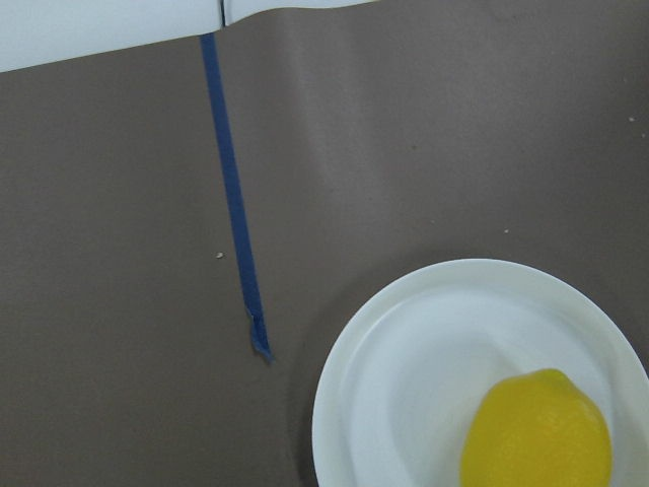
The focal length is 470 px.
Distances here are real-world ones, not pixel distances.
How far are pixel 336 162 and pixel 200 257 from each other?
0.345ft

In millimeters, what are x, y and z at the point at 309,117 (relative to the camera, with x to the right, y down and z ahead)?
(-10, -85, 313)

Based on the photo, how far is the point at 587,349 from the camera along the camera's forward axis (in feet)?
0.88

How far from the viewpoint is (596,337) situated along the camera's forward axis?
266 millimetres

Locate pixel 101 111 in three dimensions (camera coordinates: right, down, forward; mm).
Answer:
(-149, -90, 315)

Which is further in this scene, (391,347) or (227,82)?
(227,82)

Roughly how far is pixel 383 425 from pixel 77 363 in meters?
0.18

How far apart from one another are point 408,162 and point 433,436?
166mm

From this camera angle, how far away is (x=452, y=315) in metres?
0.28

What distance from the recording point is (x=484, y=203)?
0.30 metres

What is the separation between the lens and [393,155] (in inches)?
12.06

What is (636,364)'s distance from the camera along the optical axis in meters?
0.26

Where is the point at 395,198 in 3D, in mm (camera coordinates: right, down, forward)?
(46, -30, 300)

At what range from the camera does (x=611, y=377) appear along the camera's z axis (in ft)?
0.86

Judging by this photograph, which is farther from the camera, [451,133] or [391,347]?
[451,133]

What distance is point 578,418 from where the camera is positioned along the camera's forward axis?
215mm

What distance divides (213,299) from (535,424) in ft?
0.61

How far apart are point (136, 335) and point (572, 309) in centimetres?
25.6

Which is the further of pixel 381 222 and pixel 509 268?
pixel 381 222

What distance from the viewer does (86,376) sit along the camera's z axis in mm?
277

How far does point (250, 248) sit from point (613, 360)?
0.22 meters
